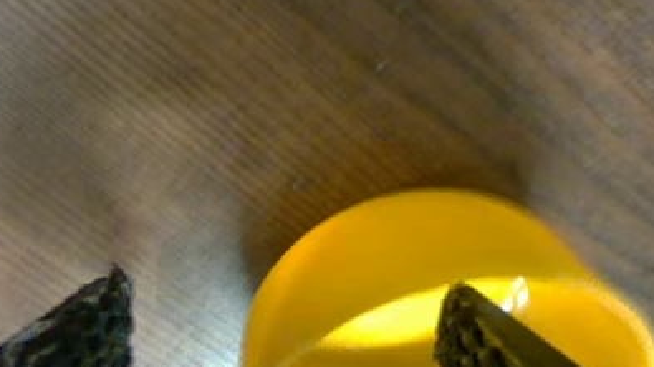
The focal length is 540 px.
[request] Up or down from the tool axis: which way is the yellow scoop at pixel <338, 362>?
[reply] down
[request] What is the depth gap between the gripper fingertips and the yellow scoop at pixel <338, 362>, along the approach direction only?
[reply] approx. 0.7 cm
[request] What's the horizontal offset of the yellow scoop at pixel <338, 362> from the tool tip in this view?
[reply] 1.0 cm to the right
